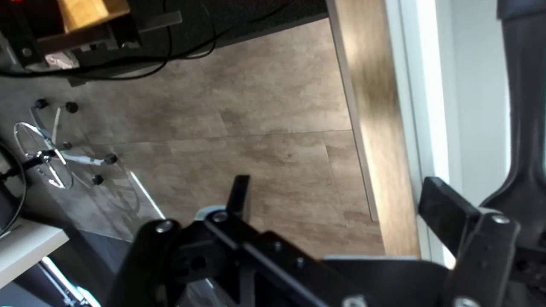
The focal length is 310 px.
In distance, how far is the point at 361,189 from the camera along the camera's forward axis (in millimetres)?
1193

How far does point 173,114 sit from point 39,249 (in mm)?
2833

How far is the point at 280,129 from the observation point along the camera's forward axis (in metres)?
1.231

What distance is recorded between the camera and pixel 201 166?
160.6 cm

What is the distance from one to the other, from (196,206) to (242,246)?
5.961ft

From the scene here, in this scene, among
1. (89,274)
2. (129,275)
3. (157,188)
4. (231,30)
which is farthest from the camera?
(89,274)

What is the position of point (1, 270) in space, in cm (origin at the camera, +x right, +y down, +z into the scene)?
(-260.5, 110.3, 298.6)

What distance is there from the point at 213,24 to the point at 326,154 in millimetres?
617

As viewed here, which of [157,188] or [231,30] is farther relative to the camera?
[157,188]

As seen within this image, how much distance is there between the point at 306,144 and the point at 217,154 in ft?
1.627

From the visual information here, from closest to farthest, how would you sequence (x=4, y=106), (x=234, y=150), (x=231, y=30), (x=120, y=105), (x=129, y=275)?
(x=129, y=275) < (x=231, y=30) < (x=234, y=150) < (x=120, y=105) < (x=4, y=106)

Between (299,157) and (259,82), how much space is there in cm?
33.4

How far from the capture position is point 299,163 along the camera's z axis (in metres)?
1.276

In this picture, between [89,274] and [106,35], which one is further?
[89,274]

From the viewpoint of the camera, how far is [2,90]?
228.8 cm

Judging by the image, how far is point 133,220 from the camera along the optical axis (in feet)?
7.739

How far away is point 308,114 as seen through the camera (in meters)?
1.134

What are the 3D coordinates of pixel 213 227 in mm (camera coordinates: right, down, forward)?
(-22, 25, 109)

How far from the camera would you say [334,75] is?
1.009 m

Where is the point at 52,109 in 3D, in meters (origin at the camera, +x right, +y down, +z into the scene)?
(-1.466, -0.300, 2.063)

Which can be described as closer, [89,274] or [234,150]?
[234,150]

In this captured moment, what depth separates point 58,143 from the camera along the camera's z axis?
2155 mm

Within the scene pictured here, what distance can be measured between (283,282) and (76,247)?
13.853 ft
